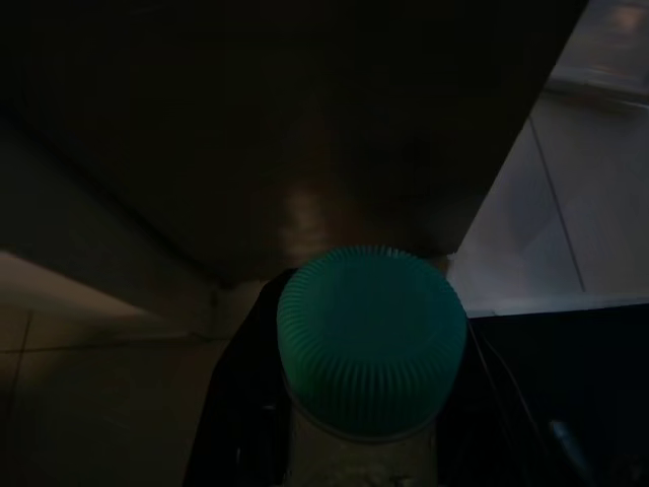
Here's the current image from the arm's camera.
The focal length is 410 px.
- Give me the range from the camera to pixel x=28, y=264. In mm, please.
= 433
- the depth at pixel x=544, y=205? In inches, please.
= 35.5
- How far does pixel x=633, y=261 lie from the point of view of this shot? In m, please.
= 0.837
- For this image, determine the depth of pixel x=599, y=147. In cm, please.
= 93.3
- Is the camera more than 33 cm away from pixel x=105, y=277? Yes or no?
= Yes.
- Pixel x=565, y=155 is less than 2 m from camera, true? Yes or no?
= Yes.
